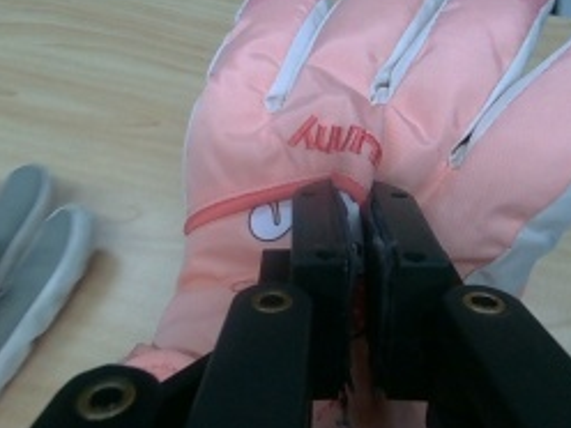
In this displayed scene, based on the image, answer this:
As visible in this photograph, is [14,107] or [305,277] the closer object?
[305,277]

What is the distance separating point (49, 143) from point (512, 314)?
294 millimetres

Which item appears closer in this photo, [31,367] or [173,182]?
[31,367]

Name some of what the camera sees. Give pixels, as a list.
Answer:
- pink glove (408, 100)

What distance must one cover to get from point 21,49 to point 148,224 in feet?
0.572

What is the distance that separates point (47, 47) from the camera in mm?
344

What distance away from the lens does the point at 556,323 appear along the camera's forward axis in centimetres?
24.5

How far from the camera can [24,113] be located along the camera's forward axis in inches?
12.27

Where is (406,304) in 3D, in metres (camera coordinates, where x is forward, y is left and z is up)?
(0.077, -0.019, -0.014)

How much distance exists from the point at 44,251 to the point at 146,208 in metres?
0.060

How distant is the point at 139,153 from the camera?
0.296 meters

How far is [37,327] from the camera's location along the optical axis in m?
0.223

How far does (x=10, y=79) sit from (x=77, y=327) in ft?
0.606

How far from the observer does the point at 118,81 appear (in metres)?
0.327

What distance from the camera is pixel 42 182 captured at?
0.247 meters

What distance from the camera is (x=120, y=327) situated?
0.793ft

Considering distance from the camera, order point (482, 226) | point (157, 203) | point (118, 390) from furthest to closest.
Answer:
point (157, 203) → point (482, 226) → point (118, 390)

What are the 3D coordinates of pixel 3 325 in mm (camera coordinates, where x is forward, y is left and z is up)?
(216, 120, -48)
